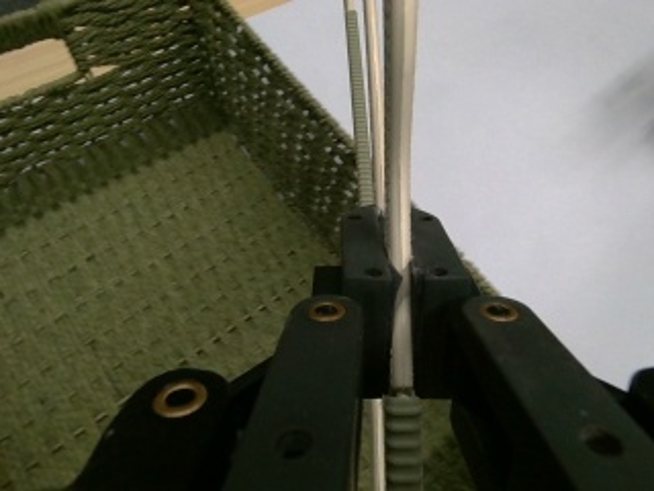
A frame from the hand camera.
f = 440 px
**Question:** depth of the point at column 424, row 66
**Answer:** about 0.451m

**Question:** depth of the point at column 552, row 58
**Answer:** about 0.489m

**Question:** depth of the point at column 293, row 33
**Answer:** about 0.447m

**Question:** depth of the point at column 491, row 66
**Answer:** about 0.466m

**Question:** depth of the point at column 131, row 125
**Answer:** about 0.365m

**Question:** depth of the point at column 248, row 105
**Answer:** about 0.327m

